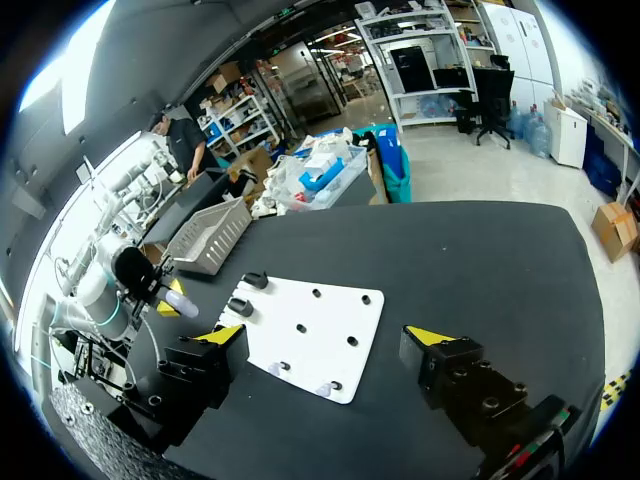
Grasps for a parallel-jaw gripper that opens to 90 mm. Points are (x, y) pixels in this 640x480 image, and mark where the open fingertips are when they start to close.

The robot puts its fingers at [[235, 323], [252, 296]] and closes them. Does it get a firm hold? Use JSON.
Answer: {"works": false, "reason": "blocked"}

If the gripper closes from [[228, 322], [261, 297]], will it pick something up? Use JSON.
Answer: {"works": false, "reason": "slips"}

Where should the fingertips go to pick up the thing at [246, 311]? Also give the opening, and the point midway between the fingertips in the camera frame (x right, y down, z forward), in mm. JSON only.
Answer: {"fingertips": [[229, 313], [263, 302]], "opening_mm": 85, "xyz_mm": [-145, 105, 357]}

